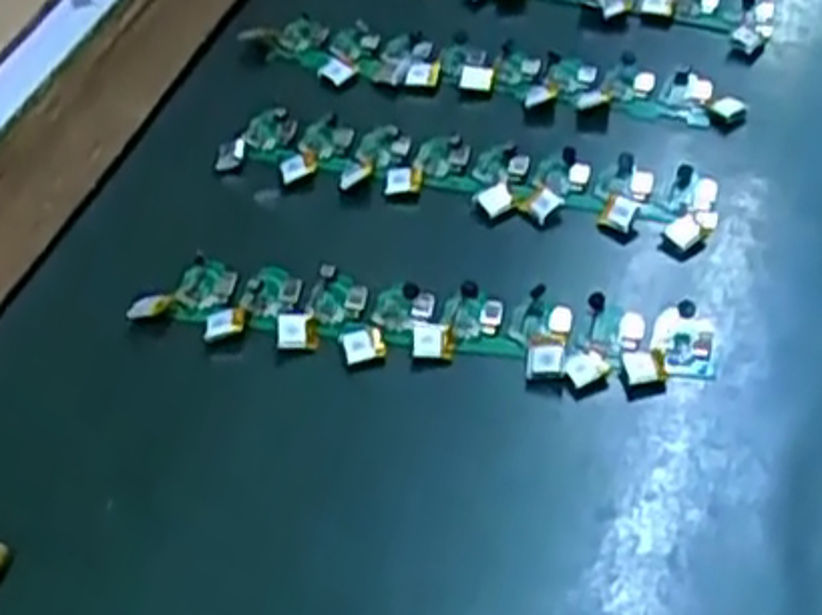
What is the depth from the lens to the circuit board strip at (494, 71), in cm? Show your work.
Opposite edges: (243, 43), (745, 103)
Actual size across the view ≈ 24.6 cm
Size in pixels = √((745 - 243)² + (103 - 43)²) = 506 px
Focal length ≈ 1240 px
Distance = focal length × actual size / size in pixels = 1240 × 24.6 / 506 = 60.3 cm
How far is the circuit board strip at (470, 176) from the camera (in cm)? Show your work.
Opposite edges: (225, 141), (718, 225)
Actual size across the view ≈ 22.4 cm
Size in pixels = √((718 - 225)² + (225 - 141)²) = 500 px
Distance = focal length × actual size / size in pixels = 1240 × 22.4 / 500 = 55.6 cm
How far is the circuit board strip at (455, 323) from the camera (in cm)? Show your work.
Opposite edges: (129, 304), (717, 361)
Actual size across the view ≈ 23.6 cm
Size in pixels = √((717 - 129)² + (361 - 304)²) = 591 px
Distance = focal length × actual size / size in pixels = 1240 × 23.6 / 591 = 49.5 cm
